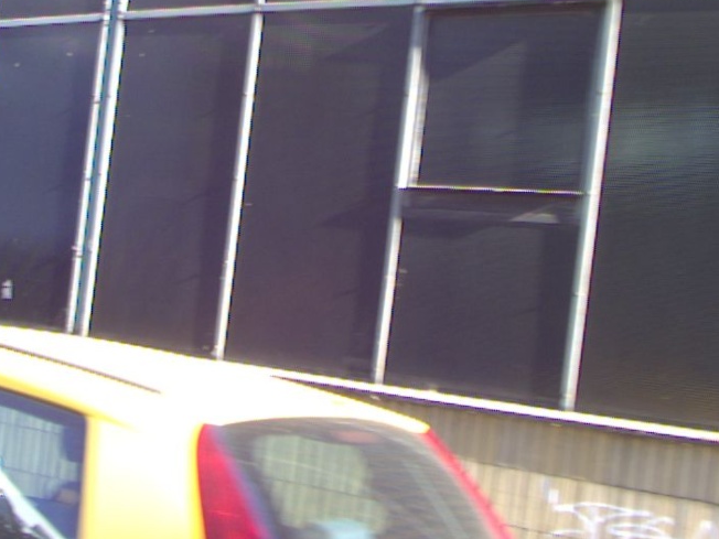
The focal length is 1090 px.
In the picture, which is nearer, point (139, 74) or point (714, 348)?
point (714, 348)

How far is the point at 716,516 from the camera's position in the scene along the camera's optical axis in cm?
476

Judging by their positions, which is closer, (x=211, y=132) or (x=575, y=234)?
(x=575, y=234)

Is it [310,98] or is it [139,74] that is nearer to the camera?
[310,98]

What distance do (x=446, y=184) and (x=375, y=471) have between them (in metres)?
3.46

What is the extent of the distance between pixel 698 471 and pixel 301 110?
105 inches

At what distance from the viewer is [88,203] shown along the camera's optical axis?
6522mm

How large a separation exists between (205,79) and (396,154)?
129 centimetres

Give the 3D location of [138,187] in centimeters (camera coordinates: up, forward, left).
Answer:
(46, 633, 130)

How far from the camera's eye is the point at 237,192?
19.9 feet

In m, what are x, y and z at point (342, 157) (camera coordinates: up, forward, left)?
(0.56, 5.81, 0.10)

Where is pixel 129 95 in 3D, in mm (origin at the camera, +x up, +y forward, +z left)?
(1002, 6477, 1383)

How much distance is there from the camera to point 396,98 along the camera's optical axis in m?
5.69

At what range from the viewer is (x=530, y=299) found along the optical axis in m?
5.26

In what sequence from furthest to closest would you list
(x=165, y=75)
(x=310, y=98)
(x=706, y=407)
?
(x=165, y=75) → (x=310, y=98) → (x=706, y=407)

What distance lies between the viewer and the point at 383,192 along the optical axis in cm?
564

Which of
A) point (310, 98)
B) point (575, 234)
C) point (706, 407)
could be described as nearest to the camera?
point (706, 407)

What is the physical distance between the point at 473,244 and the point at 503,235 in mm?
170

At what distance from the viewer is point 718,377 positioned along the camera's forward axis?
495 cm

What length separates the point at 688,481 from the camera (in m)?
4.82

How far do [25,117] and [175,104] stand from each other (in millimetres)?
1193

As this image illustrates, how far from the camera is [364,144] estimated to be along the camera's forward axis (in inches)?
226

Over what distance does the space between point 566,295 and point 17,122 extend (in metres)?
3.70
